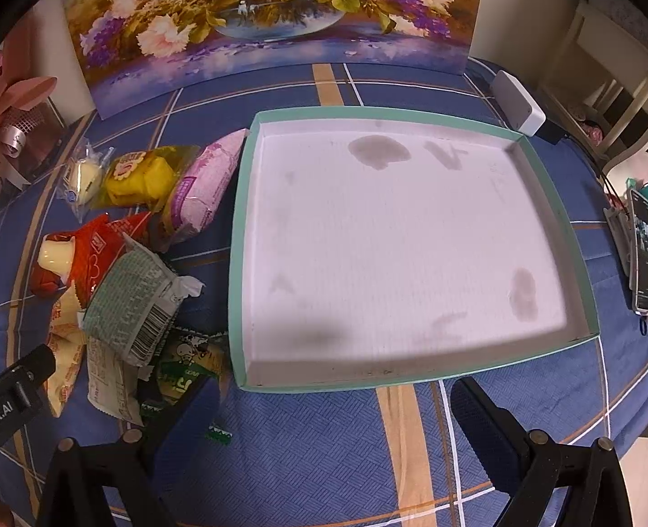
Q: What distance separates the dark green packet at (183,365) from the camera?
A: 0.151 meters.
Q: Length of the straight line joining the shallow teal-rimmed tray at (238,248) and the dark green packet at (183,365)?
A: 0.084 meters.
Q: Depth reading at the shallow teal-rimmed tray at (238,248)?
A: 0.174 meters.
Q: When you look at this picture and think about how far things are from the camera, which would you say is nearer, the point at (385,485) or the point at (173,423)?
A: The point at (173,423).
